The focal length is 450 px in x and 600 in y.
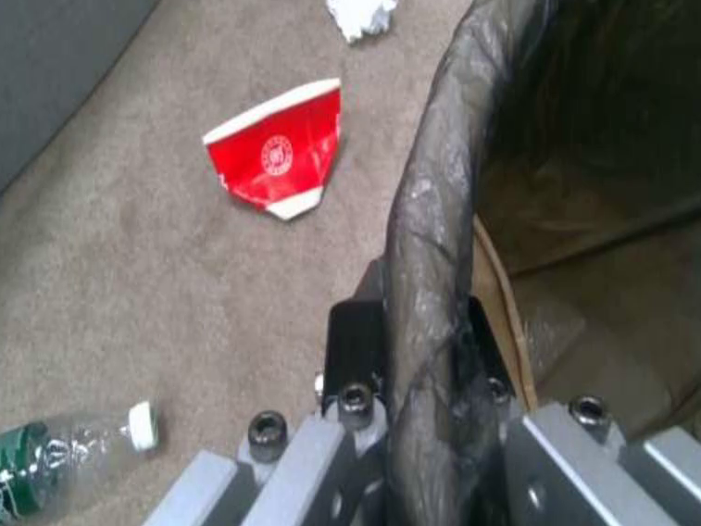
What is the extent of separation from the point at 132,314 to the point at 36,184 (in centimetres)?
21.0

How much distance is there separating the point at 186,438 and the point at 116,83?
16.45 inches

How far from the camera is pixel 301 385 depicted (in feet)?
1.49

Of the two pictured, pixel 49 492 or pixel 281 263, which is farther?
pixel 281 263

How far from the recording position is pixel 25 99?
54.0 cm

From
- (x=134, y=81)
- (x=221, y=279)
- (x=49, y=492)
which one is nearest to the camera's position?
(x=49, y=492)

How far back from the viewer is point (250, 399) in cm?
45.1

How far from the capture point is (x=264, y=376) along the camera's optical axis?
0.46 metres

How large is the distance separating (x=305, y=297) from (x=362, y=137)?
0.19 meters

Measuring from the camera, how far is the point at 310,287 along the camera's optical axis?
0.50 metres

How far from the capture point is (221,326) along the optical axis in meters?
0.48

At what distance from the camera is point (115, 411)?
448 millimetres

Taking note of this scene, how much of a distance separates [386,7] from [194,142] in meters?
0.32

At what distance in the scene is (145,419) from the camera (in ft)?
1.36

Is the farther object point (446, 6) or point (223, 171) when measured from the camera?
point (446, 6)

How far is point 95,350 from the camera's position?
47.7 centimetres

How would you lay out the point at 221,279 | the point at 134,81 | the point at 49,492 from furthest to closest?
the point at 134,81 > the point at 221,279 > the point at 49,492

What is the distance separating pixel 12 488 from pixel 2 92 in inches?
13.19

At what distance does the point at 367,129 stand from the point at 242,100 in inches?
6.99

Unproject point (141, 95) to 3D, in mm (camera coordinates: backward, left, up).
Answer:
(-635, 292, 175)

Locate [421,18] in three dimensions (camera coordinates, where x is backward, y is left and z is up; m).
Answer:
(-0.701, -0.111, 0.284)

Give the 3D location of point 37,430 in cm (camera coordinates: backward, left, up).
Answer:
(-38.8, 27.0, -10.8)

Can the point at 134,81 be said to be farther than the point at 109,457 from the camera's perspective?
Yes
